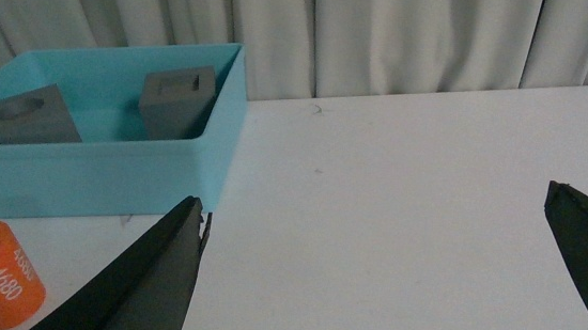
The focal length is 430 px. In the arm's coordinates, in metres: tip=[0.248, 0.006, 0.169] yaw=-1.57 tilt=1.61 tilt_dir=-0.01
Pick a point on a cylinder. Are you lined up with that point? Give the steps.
Cylinder: at (6, 287)
Going straight down, the gripper lands: below the image
Error right in the image ≈ -0.266 m
Error up in the image ≈ 0.152 m
Image right, in the arm's axes = (cos(yaw), sin(yaw)) = (cos(-1.57), sin(-1.57)) = (0.001, -1.000)
Image up, in the arm's axes = (-sin(yaw), cos(yaw)) = (1.000, 0.001)
Move = error right * image right + error up * image up = -0.266 * (0.001, -1.000) + 0.152 * (1.000, 0.001) = (0.152, 0.266) m
Target = tip + move = (0.248, 0.006) + (0.152, 0.266) = (0.400, 0.272) m
Length of the move = sqrt(0.152^2 + 0.266^2) = 0.306 m
Lined up (within 0.02 m)? 0.306 >= 0.02, so no
